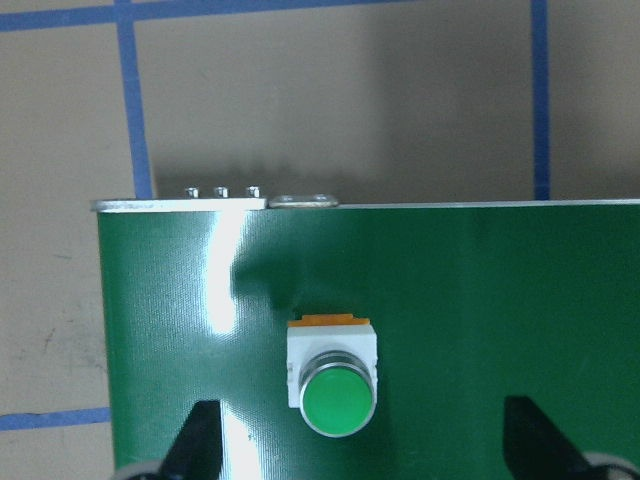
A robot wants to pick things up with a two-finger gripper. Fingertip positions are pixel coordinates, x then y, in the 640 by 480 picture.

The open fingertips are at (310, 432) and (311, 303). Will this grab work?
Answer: Yes

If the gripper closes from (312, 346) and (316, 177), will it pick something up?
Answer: No

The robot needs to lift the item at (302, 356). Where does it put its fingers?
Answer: [[263, 373], [397, 362]]

